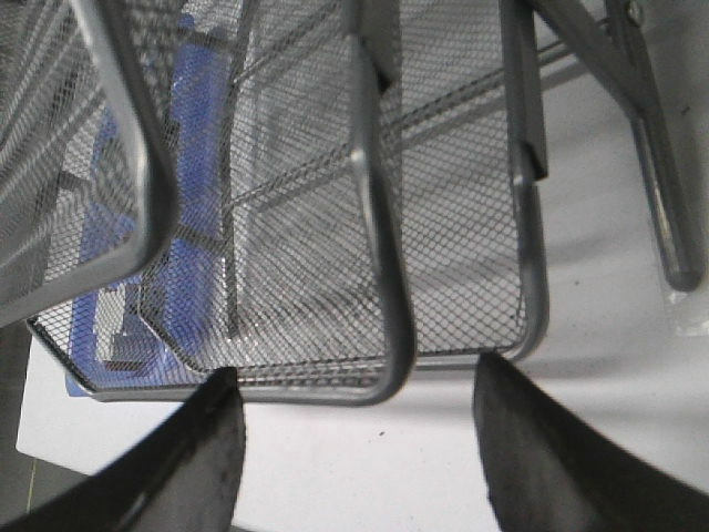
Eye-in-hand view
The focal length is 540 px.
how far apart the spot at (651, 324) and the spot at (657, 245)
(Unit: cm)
2.6 cm
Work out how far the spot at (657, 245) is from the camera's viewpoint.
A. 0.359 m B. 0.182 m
B
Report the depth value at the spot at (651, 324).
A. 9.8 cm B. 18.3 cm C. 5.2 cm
B
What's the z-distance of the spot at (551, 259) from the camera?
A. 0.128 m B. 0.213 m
B
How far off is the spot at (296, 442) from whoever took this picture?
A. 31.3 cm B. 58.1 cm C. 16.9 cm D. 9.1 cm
A
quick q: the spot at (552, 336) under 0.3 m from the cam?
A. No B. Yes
B
